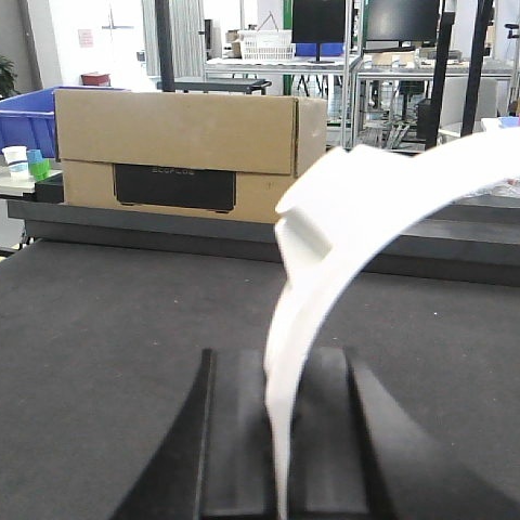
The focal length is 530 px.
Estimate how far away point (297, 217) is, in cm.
10.4
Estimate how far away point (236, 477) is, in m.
0.08
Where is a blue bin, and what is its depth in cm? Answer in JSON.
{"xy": [20, 119], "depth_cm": 163.9}
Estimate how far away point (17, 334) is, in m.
0.77
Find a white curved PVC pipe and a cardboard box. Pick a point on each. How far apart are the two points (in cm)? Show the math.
White curved PVC pipe: at (356, 199), depth ≈ 9.7 cm
Cardboard box: at (207, 156), depth ≈ 93.8 cm
Gap in the image plane ≈ 19.9 cm
Depth gap = 93.8 − 9.7 = 84.1 cm
Straight-line distance = √(gap in the image plane² + depth gap²) = √(19.9² + 84.1²) = 86.4 cm
